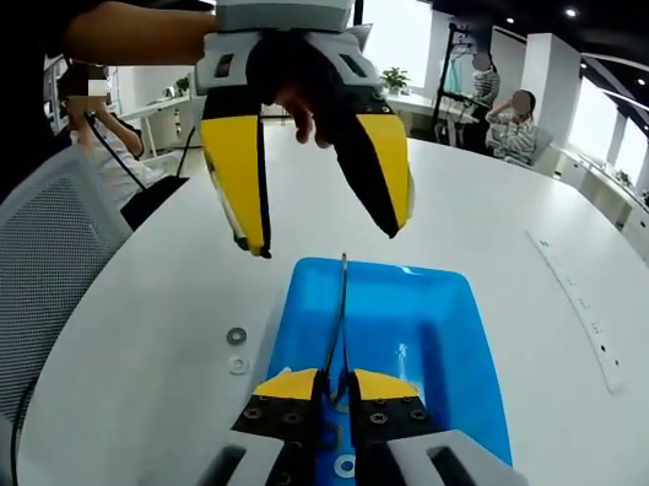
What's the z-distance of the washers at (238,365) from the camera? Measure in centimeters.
~16.2 centimetres
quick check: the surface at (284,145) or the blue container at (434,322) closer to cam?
the blue container at (434,322)
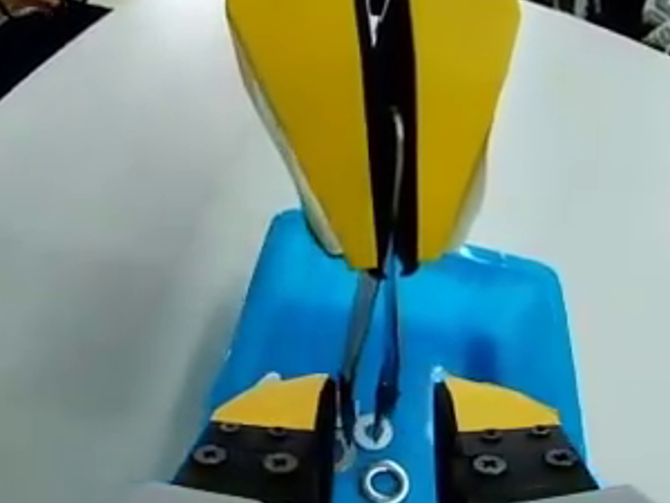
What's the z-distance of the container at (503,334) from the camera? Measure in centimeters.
~20.9 centimetres
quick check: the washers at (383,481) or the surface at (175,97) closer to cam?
the washers at (383,481)
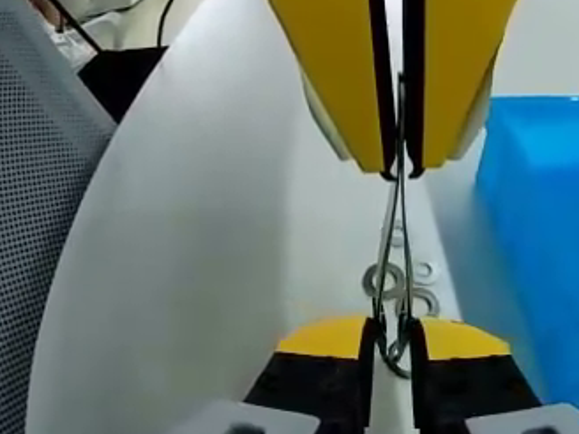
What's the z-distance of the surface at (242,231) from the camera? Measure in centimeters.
~19.7 centimetres
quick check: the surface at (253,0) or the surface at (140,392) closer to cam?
the surface at (140,392)
